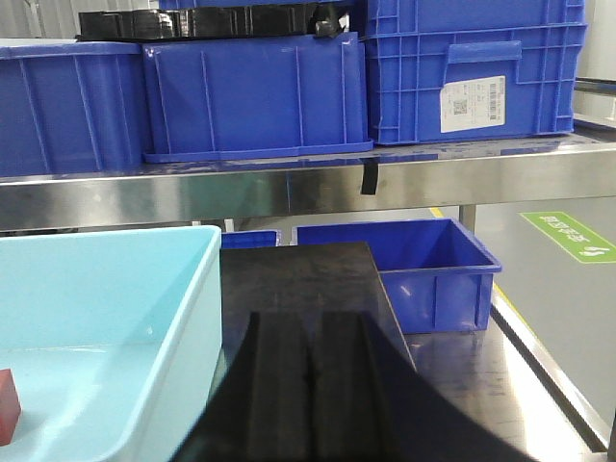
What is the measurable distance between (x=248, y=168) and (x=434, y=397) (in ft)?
1.713

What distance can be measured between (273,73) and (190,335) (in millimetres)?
520

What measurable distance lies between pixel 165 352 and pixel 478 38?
2.142 feet

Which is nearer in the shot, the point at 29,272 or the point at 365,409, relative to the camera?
the point at 365,409

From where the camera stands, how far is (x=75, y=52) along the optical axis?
58.9 cm

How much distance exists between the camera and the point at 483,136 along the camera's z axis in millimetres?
756

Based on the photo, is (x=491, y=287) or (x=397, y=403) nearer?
(x=397, y=403)

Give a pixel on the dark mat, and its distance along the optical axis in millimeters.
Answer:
(294, 279), 525 millimeters

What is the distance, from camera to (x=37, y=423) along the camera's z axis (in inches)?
12.91

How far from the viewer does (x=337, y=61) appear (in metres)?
0.710

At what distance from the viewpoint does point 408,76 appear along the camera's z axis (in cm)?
72.8

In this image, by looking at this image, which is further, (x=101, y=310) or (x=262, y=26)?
(x=262, y=26)

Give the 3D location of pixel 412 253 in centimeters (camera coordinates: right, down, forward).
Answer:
(29.9, 10.8, 138.6)

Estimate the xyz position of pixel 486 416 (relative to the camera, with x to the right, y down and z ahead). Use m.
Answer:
(0.318, 0.359, 0.868)

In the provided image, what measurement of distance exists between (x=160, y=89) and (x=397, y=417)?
70.9 cm

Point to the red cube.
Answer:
[8, 405]

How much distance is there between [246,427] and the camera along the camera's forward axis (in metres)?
0.075

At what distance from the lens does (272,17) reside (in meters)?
0.676

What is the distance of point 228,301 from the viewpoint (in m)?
0.484

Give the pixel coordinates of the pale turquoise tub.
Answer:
(184, 290)
